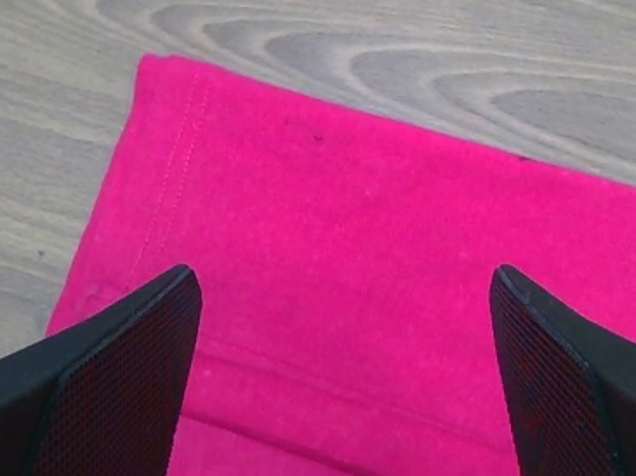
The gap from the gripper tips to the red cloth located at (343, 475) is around 4.6 inches.
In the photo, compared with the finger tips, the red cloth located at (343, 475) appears lower.
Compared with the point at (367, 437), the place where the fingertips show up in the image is higher.
